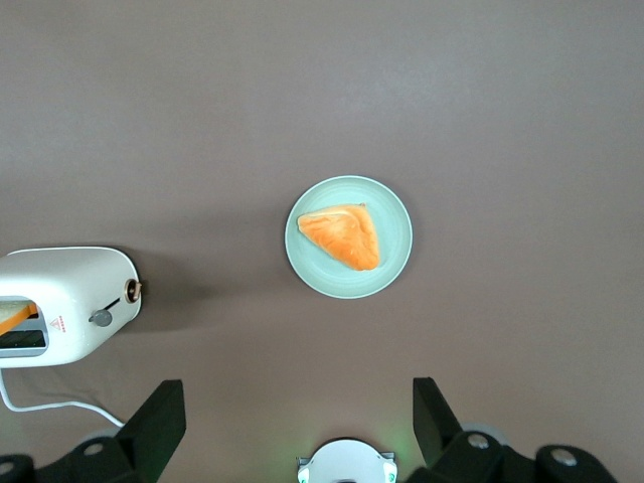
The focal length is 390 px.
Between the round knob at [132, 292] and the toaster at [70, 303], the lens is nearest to the toaster.
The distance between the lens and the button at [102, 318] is 51.6 cm.
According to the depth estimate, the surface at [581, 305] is 65.9 cm from the camera.
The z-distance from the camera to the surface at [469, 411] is 71.2 cm.
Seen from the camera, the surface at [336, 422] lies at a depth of 72.3 cm.
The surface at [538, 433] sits 72.3 cm from the camera.
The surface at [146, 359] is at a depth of 69.6 cm.
